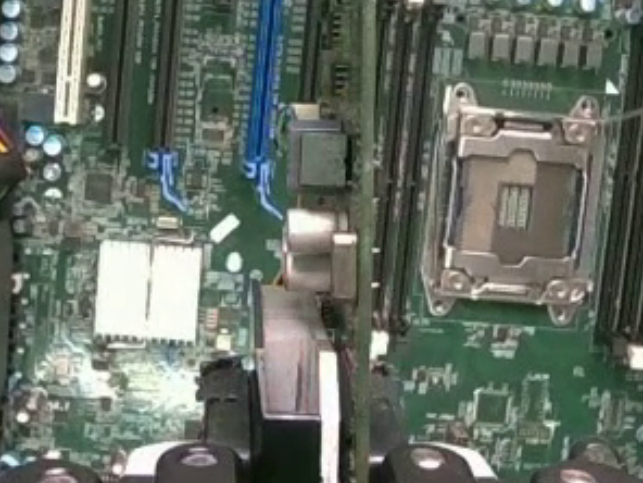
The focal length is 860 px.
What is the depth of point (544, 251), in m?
0.38
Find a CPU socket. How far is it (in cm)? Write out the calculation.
Pixel: (515, 177)
Endpoints: (505, 300), (520, 111)
Apparent size = √((520 - 505)² + (300 - 111)²) = 190 px
Physical size ≈ 8.3 cm
Distance = focal length × physical size / apparent size = 860 × 8.3 / 190 = 37.6 cm
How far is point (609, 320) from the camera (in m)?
0.38
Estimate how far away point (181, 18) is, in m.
0.37
